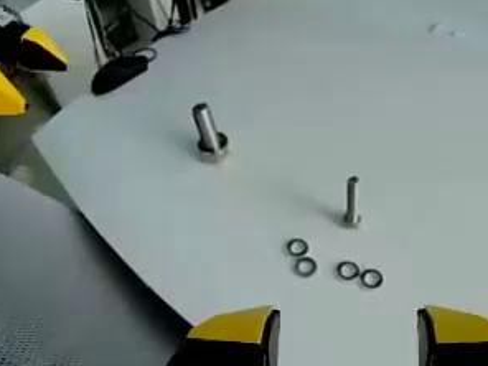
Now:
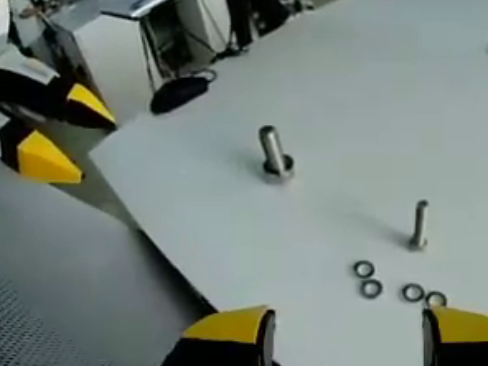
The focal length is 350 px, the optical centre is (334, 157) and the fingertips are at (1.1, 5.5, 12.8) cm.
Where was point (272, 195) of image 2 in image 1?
[207, 174]
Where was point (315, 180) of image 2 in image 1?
[250, 159]
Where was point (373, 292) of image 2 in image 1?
[307, 270]
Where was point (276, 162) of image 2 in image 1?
[210, 140]
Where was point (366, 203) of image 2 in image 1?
[301, 181]
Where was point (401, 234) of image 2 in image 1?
[334, 211]
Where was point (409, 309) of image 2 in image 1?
[344, 286]
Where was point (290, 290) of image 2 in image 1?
[226, 272]
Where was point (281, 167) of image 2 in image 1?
[215, 145]
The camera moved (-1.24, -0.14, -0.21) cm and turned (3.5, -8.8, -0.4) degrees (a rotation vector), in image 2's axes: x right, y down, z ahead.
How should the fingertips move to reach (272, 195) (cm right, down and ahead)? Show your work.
Same point in image 1: (207, 174)
Lens distortion: small
Corrected for the turn = (207, 174) rotated by (-3.5, 8.8, 0.4) degrees = (264, 194)
Shift in x = 264 - 272 = -8 px, too small to triangulate
Depth ~ 36.7 cm
Right of the camera ~ -6.6 cm
Down from the camera ~ 4.1 cm
Offset = (right, down, depth) - fingertips = (-6.6, 4.1, 36.7) - (1.1, 5.5, 12.8) = (-7.7, -1.4, 23.9) cm
Between the fingers? no
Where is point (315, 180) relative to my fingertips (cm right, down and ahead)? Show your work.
Same point in image 1: (250, 159)
Lens distortion: too large to triangulate
Depth ~ 37.8 cm
Right of the camera = (x - centre x) * depth / focal length = (315 - 334) * 37.8 / 350 = -2.1 cm
Down from the camera = (y - centre y) * depth / focal length = (180 - 157) * 37.8 / 350 = 2.5 cm
Offset = (right, down, depth) - fingertips = (-2.1, 2.5, 37.8) - (1.1, 5.5, 12.8) = (-3.2, -3.0, 25.0) cm
Between the fingers? no
